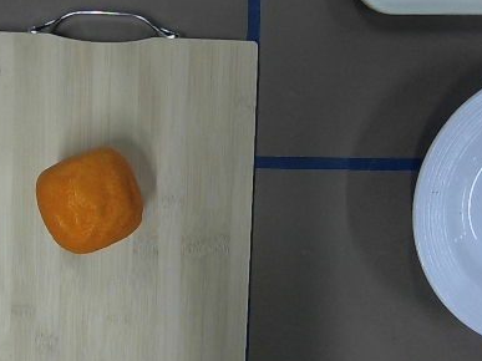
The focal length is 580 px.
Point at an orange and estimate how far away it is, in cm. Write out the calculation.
Pixel: (87, 193)
Opposite edges: (42, 218), (137, 184)
Span in pixels = √((137 − 42)² + (218 − 184)²) = 101 px
Actual span ≈ 7.0 cm
Depth = focal length × actual span ÷ span in pixels = 580 × 7.0 ÷ 101 = 40.2 cm
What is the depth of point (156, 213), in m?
0.462
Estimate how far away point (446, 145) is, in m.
0.438
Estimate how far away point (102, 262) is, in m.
0.464
